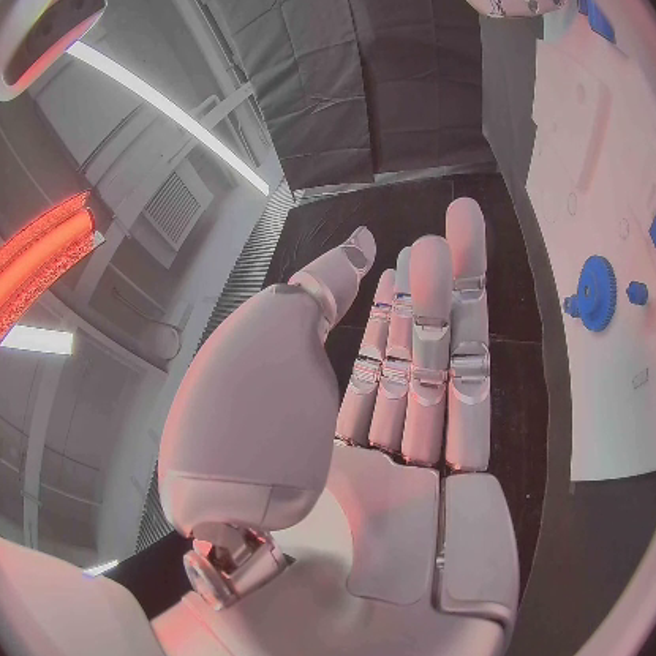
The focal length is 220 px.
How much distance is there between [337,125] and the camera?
1.09m

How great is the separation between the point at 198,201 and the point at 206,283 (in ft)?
2.10

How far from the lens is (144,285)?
53.84 inches

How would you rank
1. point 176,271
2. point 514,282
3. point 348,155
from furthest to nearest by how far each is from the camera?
point 176,271
point 348,155
point 514,282

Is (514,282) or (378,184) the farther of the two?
(378,184)

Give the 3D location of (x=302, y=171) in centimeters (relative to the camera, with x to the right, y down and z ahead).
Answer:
(-18.1, -89.9, 137.1)

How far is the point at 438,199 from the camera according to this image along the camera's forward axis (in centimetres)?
107.5

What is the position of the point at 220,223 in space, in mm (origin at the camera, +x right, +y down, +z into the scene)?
(-1037, -803, 1814)

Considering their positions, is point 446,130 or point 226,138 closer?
point 446,130

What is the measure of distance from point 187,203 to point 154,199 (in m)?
0.31

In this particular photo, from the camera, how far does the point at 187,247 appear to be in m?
1.60

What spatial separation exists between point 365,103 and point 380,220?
573mm

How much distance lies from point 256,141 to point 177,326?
1.80 meters

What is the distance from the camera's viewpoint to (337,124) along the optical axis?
1.08 meters

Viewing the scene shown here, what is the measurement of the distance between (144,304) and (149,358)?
35.8 cm

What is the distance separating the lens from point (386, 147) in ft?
3.89

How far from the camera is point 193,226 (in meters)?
1.63

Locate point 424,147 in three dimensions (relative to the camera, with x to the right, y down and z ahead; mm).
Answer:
(631, -936, 1122)

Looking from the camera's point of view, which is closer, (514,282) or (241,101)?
(514,282)

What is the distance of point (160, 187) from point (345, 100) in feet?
5.16

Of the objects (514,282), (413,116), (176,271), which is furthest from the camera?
(176,271)

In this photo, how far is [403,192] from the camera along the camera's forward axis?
1.20m

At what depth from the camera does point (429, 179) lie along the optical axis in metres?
1.19
